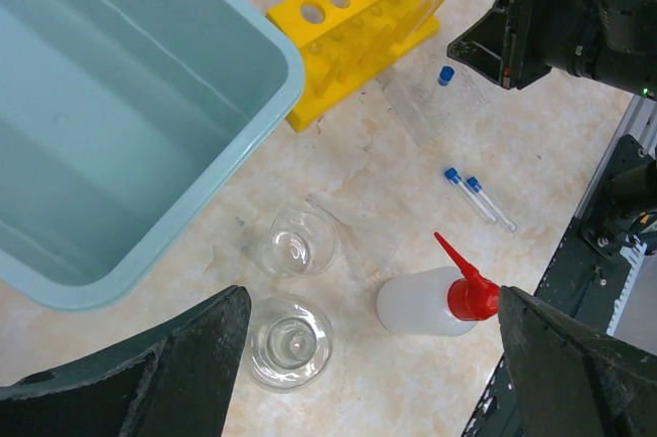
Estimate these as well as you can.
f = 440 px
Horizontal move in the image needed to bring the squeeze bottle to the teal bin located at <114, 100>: left.
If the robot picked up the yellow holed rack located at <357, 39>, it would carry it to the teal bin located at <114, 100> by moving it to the left in the frame.
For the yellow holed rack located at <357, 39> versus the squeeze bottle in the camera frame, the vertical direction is up.
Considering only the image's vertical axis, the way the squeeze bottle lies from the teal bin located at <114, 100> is down.
